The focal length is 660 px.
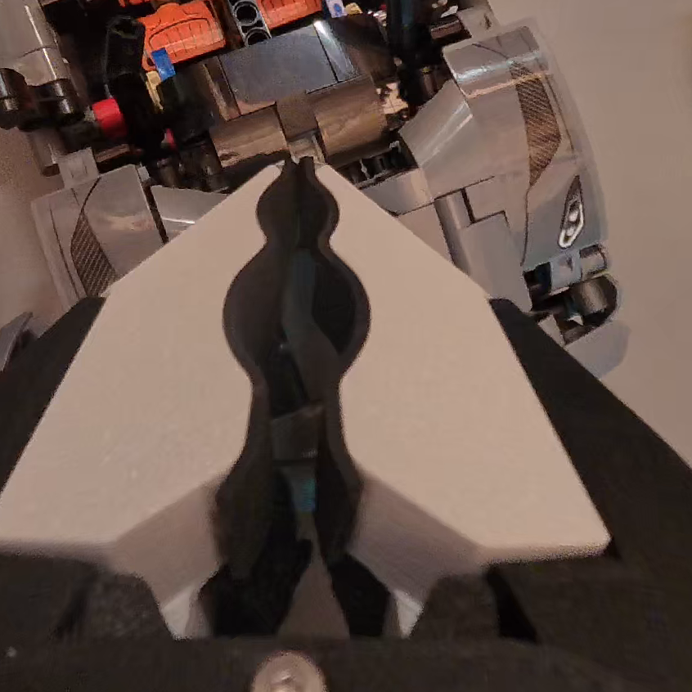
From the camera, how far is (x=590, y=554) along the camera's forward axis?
2.75 inches

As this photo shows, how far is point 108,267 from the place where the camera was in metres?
0.134

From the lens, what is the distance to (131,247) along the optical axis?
13.4 centimetres

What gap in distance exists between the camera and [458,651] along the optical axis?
0.058m

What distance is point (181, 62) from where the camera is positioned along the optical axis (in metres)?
0.155

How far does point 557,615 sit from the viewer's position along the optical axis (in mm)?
65

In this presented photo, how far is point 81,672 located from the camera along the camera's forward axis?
54mm

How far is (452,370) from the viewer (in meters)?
0.086
